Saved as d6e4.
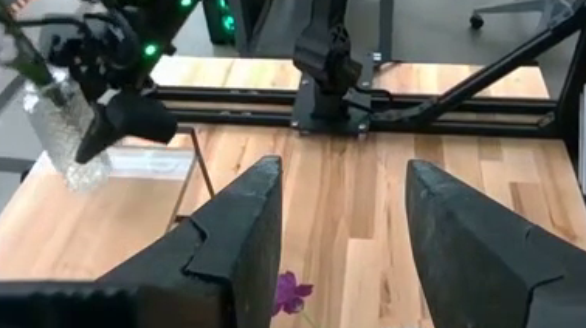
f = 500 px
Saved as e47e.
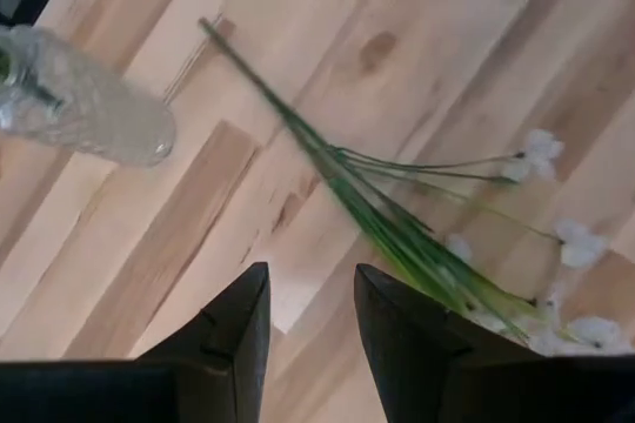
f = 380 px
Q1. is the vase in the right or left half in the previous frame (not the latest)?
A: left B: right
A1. A: left

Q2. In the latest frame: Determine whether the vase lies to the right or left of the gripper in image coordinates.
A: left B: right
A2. A: left

